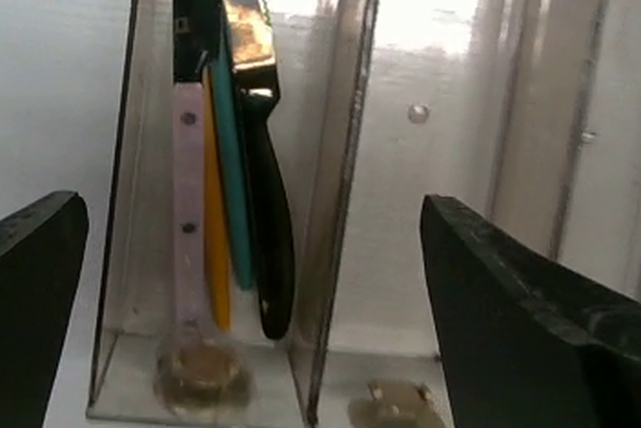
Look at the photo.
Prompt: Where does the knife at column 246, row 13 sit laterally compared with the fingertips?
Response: Left: 7 mm.

